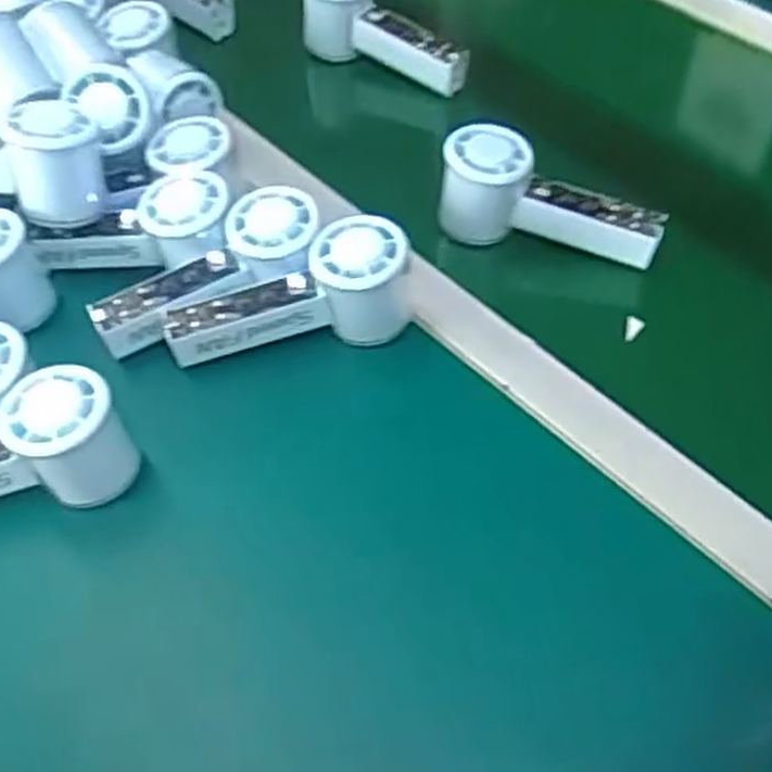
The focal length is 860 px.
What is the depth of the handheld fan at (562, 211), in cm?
57.7
